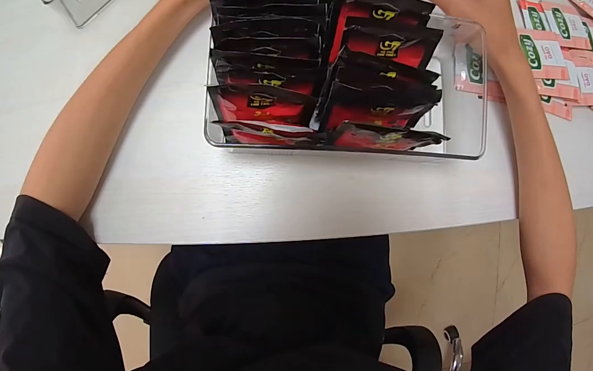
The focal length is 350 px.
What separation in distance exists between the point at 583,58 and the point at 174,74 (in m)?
0.48

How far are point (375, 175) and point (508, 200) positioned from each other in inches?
6.09

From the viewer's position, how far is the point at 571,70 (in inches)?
11.67

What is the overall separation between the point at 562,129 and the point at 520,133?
11.2 cm

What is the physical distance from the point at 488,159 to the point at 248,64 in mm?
246

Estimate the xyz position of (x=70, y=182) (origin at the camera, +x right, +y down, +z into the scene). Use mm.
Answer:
(-182, -1, 234)

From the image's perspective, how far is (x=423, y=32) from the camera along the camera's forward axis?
20.9 centimetres

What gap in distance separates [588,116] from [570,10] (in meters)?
0.15

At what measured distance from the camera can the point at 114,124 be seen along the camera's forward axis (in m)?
0.26

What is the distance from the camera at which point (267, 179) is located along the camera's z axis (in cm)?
29.1

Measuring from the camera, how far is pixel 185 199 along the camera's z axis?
0.940ft

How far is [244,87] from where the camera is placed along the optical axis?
205 mm

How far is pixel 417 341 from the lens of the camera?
1.710 ft

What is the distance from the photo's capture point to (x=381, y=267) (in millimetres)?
563

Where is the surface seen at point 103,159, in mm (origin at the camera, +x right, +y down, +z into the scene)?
(-169, -22, 266)

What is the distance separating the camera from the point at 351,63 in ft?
0.66

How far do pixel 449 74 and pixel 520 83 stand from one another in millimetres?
75

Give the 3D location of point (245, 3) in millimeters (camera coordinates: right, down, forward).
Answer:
(-32, -114, 192)
